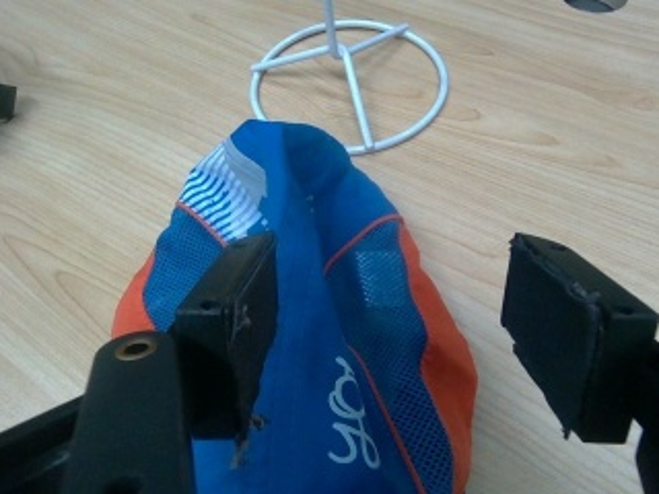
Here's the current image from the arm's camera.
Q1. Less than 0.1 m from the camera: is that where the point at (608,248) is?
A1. no

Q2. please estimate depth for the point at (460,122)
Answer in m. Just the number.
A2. 0.288

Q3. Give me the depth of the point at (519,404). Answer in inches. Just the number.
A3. 7.8

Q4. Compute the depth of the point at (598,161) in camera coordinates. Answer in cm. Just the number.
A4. 26.2

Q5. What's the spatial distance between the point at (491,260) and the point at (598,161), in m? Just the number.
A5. 0.098

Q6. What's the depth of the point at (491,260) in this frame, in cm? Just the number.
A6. 23.7

